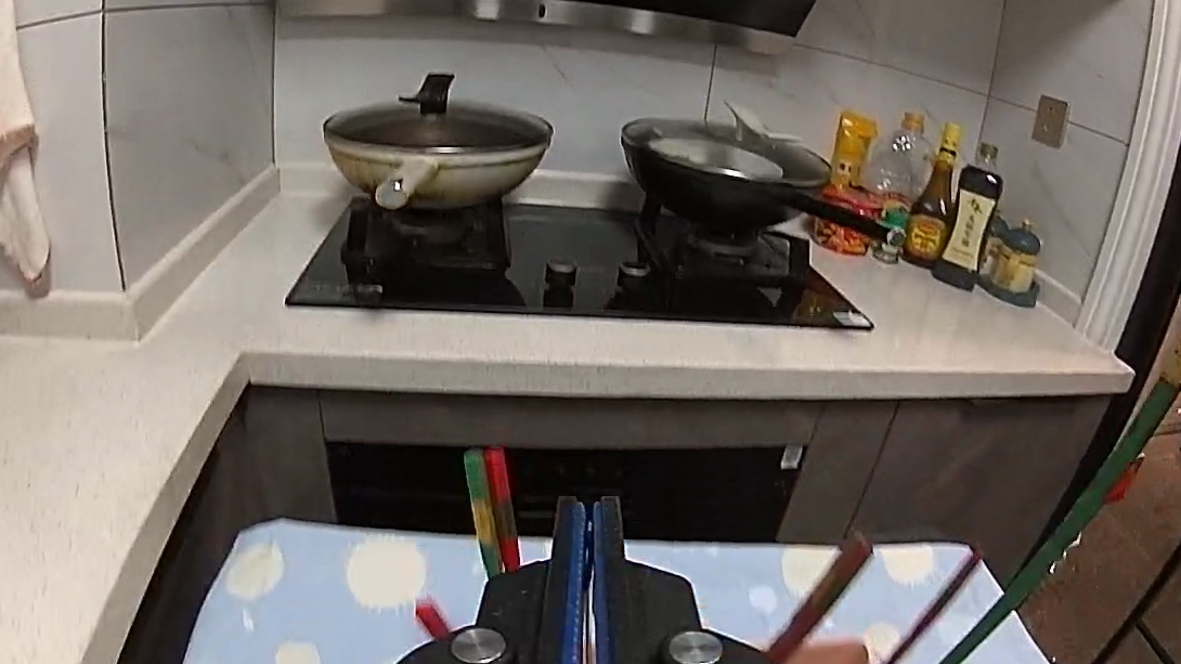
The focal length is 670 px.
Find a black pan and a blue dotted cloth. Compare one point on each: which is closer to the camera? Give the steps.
Black pan: at (728, 178), depth ≈ 83.9 cm
Blue dotted cloth: at (337, 598), depth ≈ 44.1 cm
Comparison: 44.1 < 83.9
Answer: blue dotted cloth
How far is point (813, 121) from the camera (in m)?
1.208
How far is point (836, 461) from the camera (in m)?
0.838
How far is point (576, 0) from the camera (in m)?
0.989
